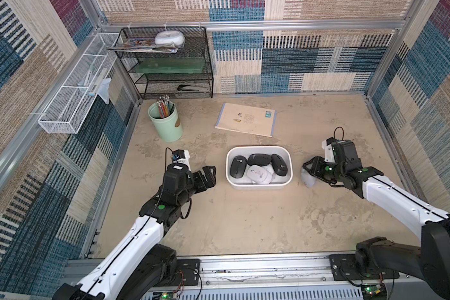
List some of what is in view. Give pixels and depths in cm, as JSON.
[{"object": "magazine on shelf", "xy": [143, 45], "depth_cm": 93.4}, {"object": "coloured pencils bunch", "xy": [165, 107], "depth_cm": 97.5}, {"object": "beige open book", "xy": [233, 117], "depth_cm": 112.9}, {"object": "black wire mesh shelf", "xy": [186, 72], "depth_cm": 94.9}, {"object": "white oval device on shelf", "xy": [176, 38], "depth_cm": 89.6}]
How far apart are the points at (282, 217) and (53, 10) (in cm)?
98.4
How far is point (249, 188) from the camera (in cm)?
90.8
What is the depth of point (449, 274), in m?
0.409
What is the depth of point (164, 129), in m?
1.006
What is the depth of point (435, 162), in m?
0.853
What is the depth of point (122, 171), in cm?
98.2
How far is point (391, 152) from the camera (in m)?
1.043
